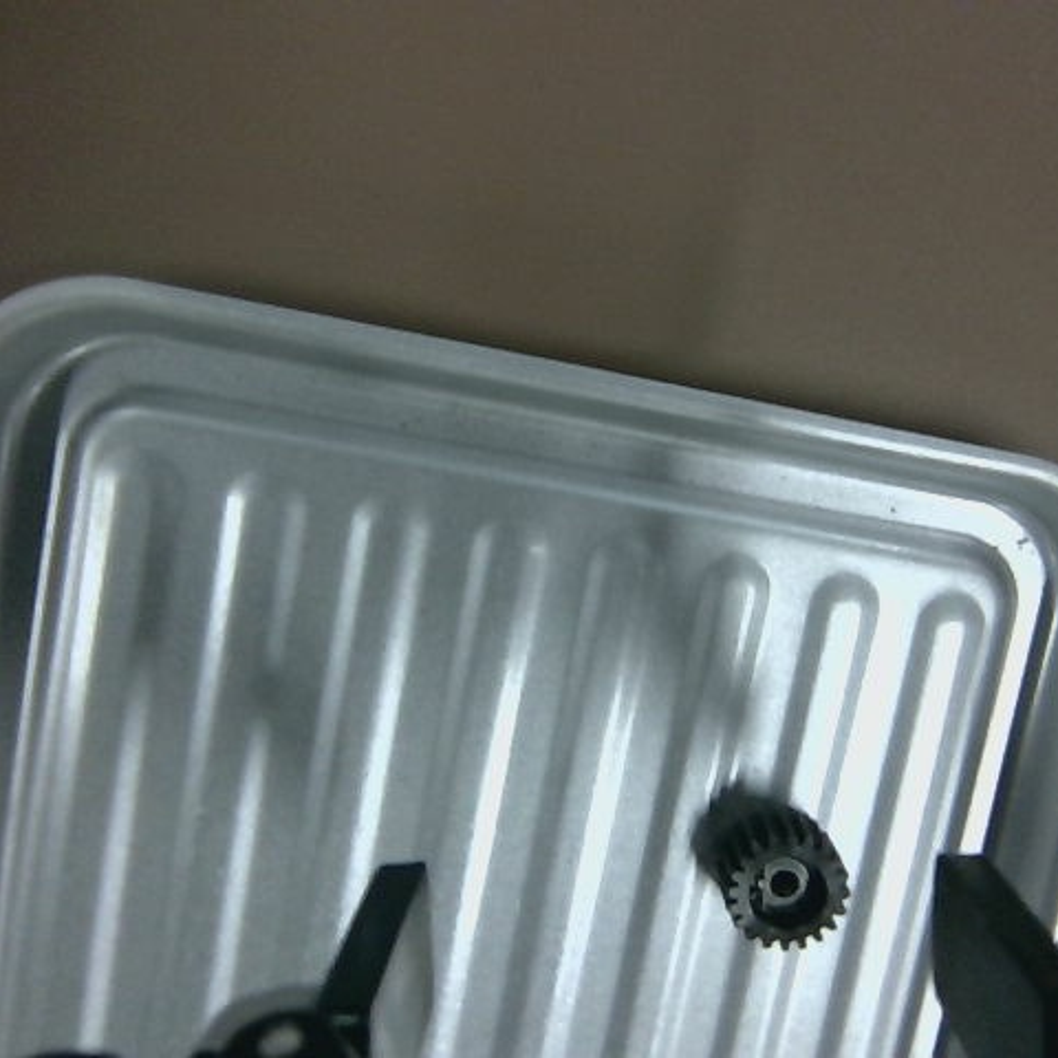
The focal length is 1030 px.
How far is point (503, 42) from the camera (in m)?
0.17
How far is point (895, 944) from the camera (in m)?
0.19
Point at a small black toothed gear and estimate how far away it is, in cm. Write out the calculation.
Position in the image: (776, 869)
Opposite edges: (724, 891), (827, 835)
Apparent size = √((827 − 724)² + (891 − 835)²) = 117 px
True size ≈ 2.1 cm
Distance from the camera = focal length × true size ÷ apparent size = 1030 × 2.1 ÷ 117 = 18.5 cm
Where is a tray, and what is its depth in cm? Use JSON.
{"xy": [281, 605], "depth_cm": 17.2}
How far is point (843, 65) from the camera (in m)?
0.18
